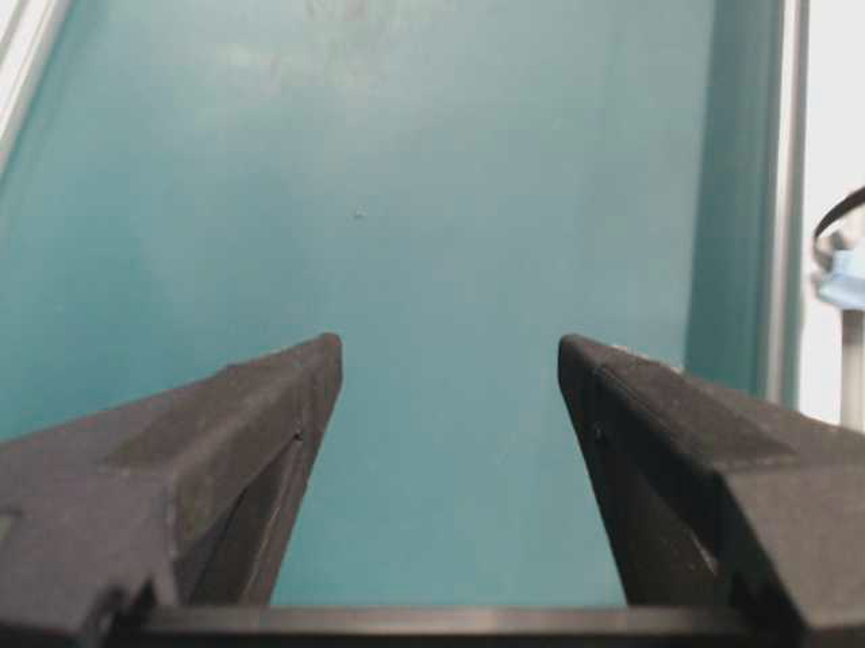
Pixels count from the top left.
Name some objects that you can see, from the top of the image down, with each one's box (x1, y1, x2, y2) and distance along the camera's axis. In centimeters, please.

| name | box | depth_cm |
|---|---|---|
| light blue object | [0, 0, 776, 605] | 27.7 |
| black cable | [814, 186, 865, 242] | 20.1 |
| light blue object | [818, 242, 865, 310] | 23.4 |

